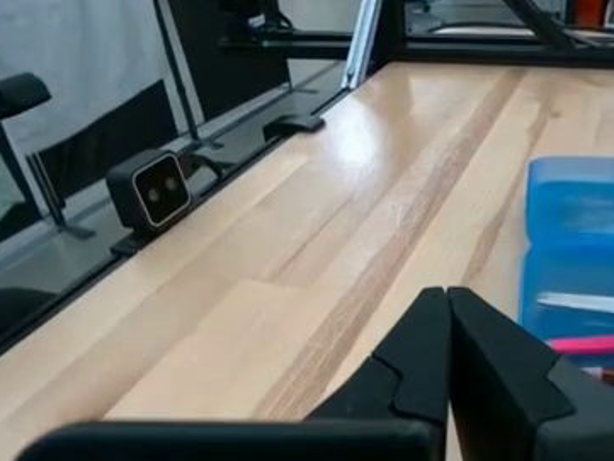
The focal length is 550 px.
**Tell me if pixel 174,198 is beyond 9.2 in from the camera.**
yes

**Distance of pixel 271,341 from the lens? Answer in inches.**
I'd say 11.9 in.

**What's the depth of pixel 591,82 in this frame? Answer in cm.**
Its depth is about 54.7 cm.

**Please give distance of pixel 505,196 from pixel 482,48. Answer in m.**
Roughly 0.338 m in a straight line.

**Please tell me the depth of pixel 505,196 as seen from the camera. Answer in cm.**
It's roughly 38.3 cm from the lens.

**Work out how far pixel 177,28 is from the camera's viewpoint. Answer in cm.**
Around 252.3 cm.

